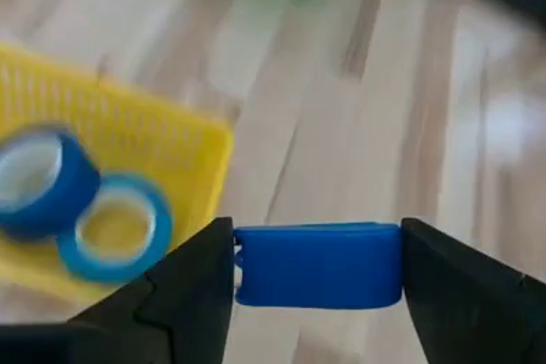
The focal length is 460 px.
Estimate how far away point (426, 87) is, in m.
0.430
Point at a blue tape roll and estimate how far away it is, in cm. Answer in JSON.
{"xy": [318, 268], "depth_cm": 9.9}
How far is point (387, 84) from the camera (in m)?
0.413
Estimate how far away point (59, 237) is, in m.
0.234
